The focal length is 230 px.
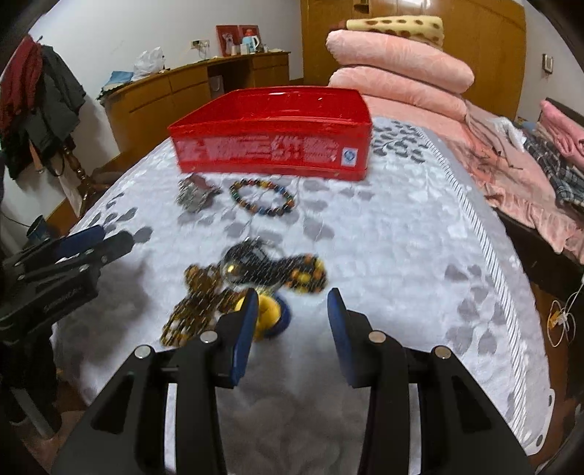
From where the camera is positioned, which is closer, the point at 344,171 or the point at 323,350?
the point at 323,350

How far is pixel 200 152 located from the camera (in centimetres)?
24.7

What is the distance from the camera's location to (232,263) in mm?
155

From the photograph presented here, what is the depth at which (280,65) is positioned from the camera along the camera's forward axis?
6.918ft

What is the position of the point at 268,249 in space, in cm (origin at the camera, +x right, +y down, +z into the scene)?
(-1.9, 1.0, 17.7)

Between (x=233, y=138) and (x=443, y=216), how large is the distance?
240mm

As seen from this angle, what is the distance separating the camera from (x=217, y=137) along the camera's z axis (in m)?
0.229

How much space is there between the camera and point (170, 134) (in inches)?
9.20

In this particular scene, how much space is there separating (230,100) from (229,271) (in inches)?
14.55

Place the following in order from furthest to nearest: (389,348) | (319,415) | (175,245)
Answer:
(175,245)
(319,415)
(389,348)

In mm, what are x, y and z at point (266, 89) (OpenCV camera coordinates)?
(-50, -285, 369)

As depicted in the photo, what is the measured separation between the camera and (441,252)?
0.542 ft

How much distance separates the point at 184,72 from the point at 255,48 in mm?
1007

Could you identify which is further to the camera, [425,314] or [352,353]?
[425,314]

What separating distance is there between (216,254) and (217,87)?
2.042m

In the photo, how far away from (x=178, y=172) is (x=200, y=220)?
0.410 ft

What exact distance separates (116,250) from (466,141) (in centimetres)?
92.1

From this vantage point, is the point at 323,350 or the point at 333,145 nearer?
the point at 323,350

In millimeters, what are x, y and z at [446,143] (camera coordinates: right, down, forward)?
(528, -324, 590)

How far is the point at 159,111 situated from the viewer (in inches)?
48.23

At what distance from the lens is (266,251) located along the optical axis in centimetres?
17.7

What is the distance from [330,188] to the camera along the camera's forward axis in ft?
0.757

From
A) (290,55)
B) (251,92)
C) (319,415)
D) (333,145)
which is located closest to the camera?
(319,415)
